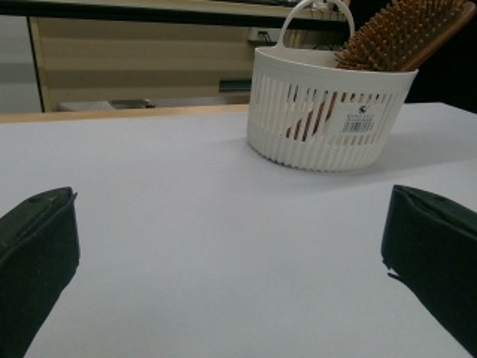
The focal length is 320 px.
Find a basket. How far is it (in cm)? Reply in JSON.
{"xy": [324, 109], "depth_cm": 28.7}
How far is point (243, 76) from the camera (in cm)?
161.6
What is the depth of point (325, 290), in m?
0.192
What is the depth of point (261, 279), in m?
0.196
